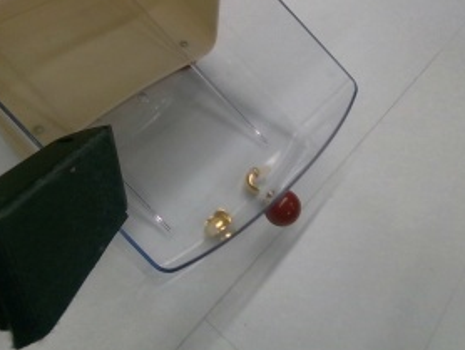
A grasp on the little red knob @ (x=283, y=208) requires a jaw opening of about 0.6 in.
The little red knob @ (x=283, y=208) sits 6.4 in from the camera.
